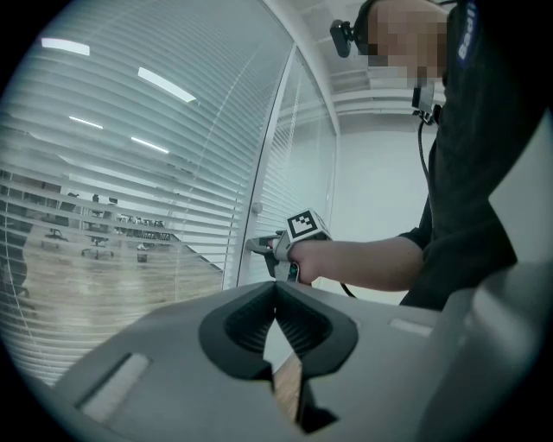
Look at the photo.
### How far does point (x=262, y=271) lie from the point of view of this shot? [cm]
43.0 cm

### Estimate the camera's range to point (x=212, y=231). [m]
0.292 m

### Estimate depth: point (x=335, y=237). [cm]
106.1 cm

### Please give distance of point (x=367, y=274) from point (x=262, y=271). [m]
0.333 m

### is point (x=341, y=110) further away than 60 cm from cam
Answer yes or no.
yes

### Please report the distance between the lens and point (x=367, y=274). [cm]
17.8 cm

